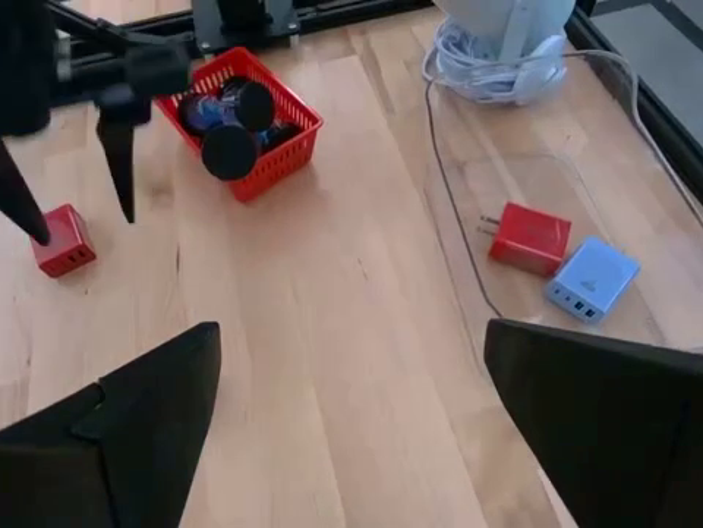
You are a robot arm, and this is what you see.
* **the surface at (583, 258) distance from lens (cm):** 39.9
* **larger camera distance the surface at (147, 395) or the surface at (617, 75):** surface at (617, 75)
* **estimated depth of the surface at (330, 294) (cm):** 41.8
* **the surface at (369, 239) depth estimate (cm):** 44.4
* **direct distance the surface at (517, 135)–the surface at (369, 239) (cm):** 19.7
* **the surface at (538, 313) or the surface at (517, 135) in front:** surface at (538, 313)
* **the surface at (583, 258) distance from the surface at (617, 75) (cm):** 25.2
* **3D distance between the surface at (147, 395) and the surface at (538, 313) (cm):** 38.6
